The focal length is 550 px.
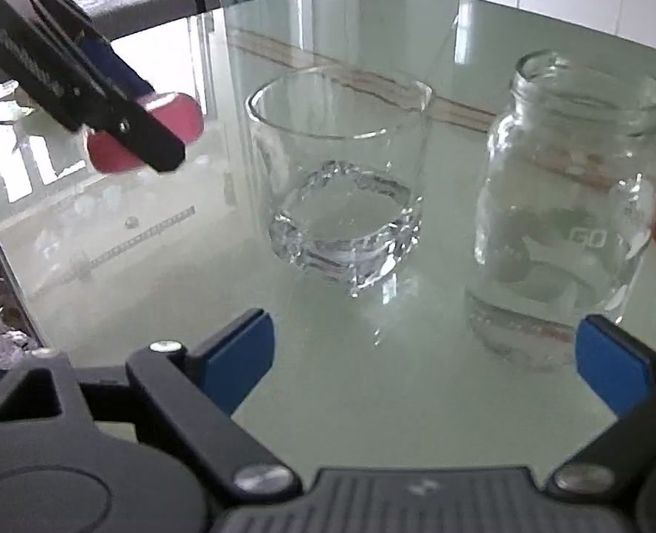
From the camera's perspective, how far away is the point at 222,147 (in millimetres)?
390

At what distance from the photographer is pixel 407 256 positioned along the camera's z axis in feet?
0.924

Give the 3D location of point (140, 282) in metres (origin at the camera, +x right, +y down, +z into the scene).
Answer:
(-0.101, 0.010, 0.283)

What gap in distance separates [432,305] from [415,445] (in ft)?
0.252

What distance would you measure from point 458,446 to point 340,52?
1.459 ft

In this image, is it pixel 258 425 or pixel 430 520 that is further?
pixel 258 425

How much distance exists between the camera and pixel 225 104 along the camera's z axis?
1.480 feet

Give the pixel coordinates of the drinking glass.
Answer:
(338, 178)

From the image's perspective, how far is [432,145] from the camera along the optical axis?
0.370 meters

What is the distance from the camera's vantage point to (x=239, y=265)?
0.945 ft

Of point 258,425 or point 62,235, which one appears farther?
point 62,235

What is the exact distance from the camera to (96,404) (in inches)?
3.38

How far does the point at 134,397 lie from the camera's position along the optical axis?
0.086 meters

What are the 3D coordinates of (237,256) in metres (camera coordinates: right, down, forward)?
(-0.049, -0.005, 0.294)

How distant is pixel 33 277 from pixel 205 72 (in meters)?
0.305

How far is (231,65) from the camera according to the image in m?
0.525

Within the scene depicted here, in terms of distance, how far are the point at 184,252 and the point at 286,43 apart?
358 millimetres

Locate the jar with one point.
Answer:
[570, 206]

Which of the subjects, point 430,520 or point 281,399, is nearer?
point 430,520
